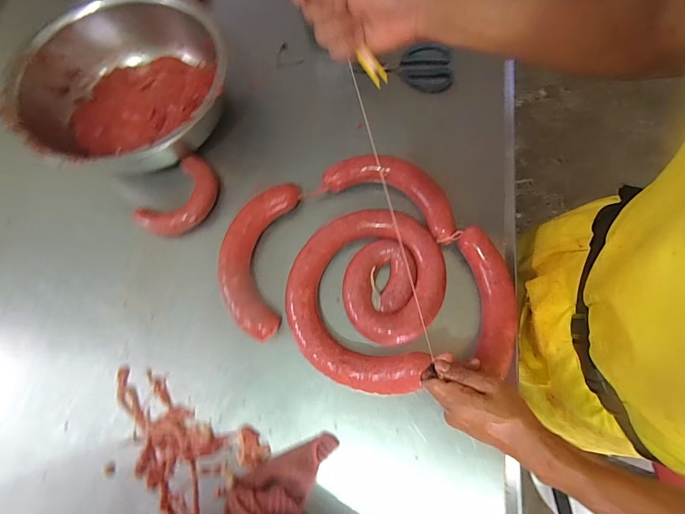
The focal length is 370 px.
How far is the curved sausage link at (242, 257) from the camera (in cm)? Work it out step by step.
Opposite edges: (286, 183), (258, 340)
Real size ~ 24.2 cm
Size in the image = sqrt((286 - 258)**2 + (340 - 183)**2) = 159 px
Distance = focal length * real size / size in the image = 370 * 24.2 / 159 = 56.3 cm
